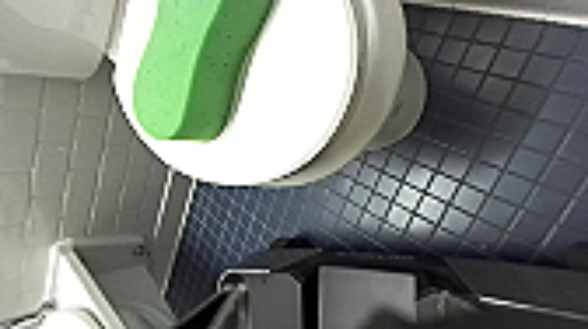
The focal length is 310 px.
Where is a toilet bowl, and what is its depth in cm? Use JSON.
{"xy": [330, 99], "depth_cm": 28.8}
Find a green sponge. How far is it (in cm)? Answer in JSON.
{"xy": [208, 29], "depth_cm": 29.7}
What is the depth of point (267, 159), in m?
0.337
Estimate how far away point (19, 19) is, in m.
0.510
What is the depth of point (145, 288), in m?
1.038
